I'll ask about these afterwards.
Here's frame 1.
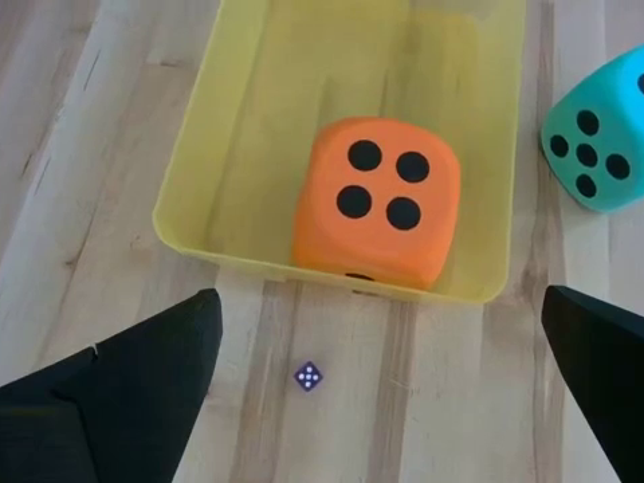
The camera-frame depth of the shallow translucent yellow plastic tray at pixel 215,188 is 0.30 metres.
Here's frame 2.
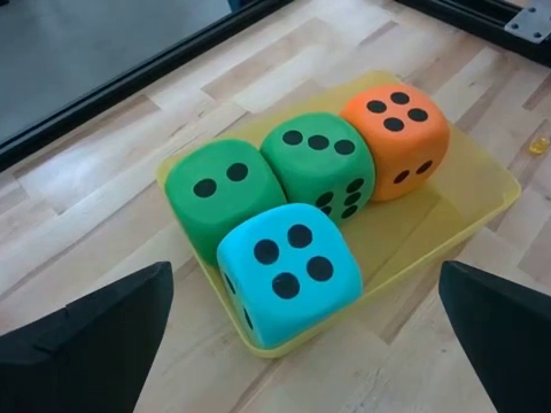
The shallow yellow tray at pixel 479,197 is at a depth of 0.37 metres.
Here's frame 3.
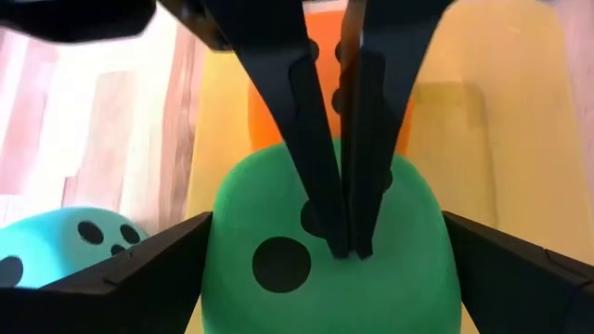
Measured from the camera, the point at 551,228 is 0.18 metres away.
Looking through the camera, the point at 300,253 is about 0.09 metres away.
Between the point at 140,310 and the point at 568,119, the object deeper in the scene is the point at 568,119.
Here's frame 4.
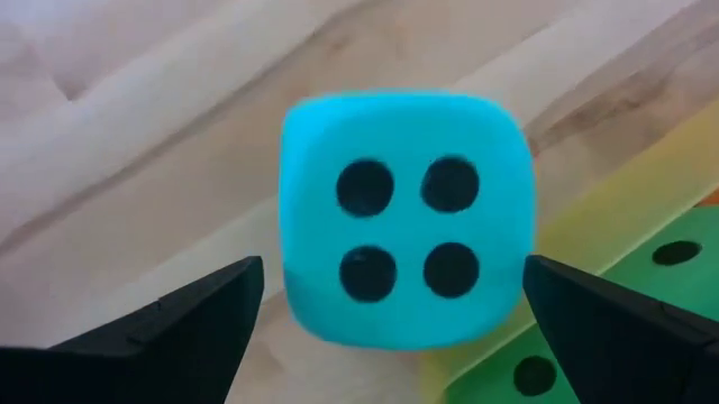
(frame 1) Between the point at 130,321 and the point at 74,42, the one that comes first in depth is the point at 130,321.
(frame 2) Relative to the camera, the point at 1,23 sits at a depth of 2.19 metres.
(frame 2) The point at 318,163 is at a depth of 0.29 metres.
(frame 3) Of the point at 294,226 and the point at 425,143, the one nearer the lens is the point at 294,226.
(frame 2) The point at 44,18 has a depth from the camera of 2.21 metres.
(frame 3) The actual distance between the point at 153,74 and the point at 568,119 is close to 0.32 metres.
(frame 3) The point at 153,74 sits 0.26 metres from the camera.
